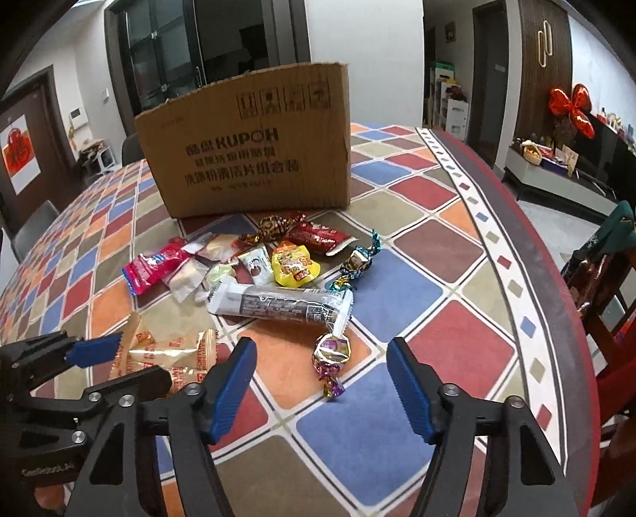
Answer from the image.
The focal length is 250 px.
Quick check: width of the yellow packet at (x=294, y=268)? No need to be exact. 0.03 meters.
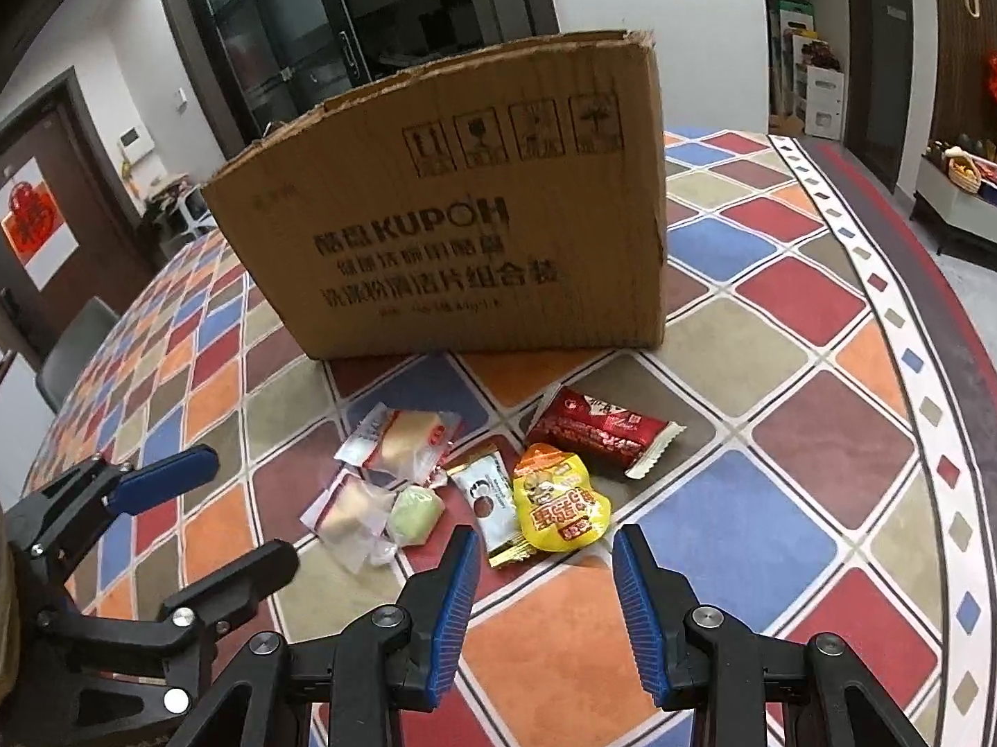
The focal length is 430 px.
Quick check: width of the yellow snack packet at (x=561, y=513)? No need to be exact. 0.03 meters.
